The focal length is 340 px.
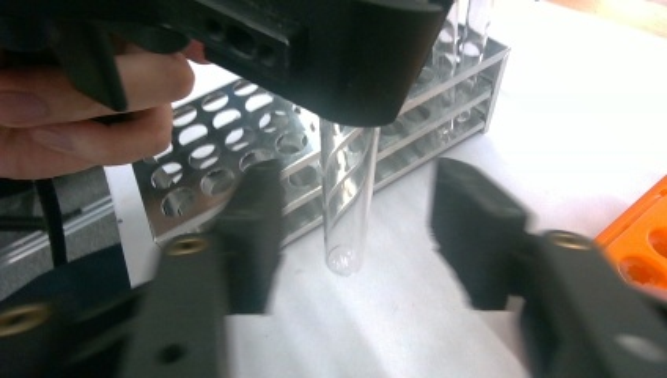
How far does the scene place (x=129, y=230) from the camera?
270mm

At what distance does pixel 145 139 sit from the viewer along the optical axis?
13.3 centimetres

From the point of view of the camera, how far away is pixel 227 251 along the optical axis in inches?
2.98

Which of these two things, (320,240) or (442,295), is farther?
(320,240)

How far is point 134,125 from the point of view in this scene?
0.428 ft

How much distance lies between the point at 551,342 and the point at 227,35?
8.0cm

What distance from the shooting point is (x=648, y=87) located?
27.9cm

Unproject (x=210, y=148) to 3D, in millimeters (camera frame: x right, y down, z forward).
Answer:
(-73, -25, 205)

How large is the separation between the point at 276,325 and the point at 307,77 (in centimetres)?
17.9

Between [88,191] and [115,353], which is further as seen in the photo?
[88,191]

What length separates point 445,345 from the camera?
0.610ft

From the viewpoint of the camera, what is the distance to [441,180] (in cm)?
9.8

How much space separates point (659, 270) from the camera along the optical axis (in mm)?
149

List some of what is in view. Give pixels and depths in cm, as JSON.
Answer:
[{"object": "perforated metal rack", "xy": [260, 148], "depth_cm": 19.8}]

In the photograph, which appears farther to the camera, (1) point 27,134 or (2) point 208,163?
(2) point 208,163

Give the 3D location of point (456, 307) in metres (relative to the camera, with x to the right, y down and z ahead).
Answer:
(0.072, 0.068, 0.197)

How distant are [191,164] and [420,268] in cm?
15.3

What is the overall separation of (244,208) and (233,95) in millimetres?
172
